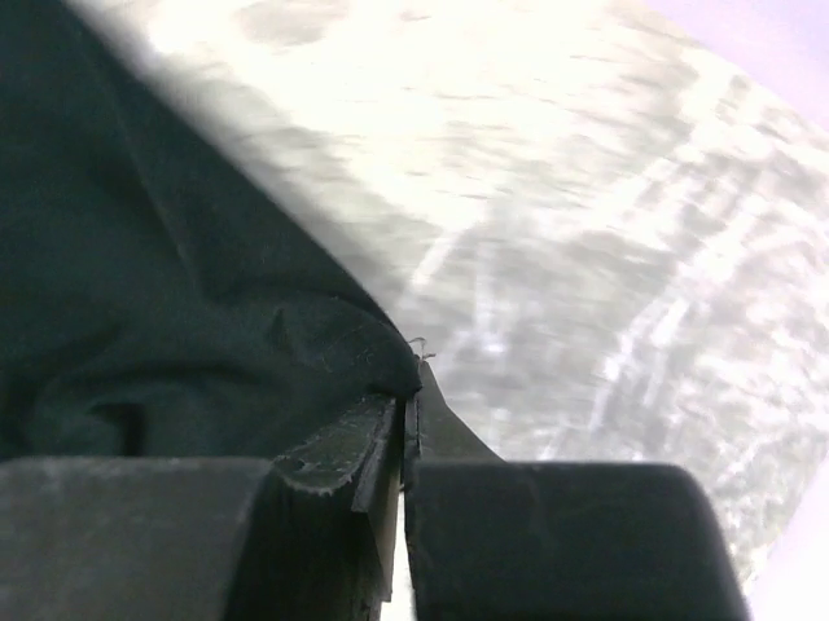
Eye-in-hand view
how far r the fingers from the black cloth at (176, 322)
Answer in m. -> 0.084
